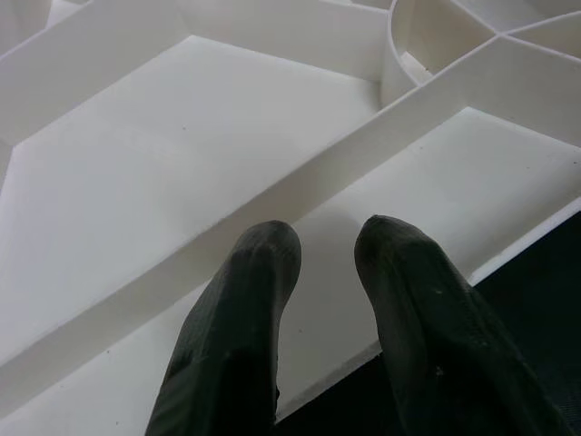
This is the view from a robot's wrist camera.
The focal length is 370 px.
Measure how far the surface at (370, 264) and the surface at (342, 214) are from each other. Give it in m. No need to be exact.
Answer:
0.05 meters
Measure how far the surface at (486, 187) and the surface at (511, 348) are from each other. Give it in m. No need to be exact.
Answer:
0.09 meters
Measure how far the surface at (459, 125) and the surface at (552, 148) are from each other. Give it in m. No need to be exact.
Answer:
0.03 meters
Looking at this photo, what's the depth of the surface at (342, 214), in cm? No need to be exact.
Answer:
13 centimeters
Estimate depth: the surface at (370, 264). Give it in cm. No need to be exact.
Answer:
9 centimeters
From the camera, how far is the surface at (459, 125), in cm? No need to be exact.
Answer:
15 centimeters
